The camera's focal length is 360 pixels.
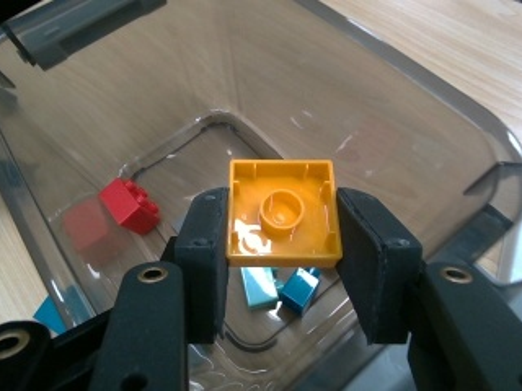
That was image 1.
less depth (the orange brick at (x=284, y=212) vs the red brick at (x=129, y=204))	the orange brick
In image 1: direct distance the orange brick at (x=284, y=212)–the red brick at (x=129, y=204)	17 centimeters
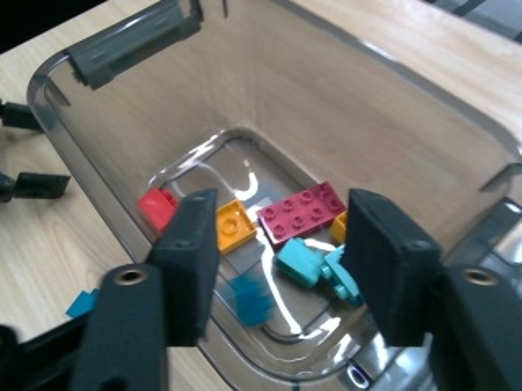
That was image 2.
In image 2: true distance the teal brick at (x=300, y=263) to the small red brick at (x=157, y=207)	11 centimeters
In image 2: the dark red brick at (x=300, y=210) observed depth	27 centimeters
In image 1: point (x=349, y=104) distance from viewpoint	20 centimeters
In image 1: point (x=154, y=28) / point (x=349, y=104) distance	14 centimeters
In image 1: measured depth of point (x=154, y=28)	24 centimeters
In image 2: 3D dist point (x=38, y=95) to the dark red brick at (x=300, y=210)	19 centimeters
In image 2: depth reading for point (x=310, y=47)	22 centimeters
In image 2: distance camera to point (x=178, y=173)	32 centimeters
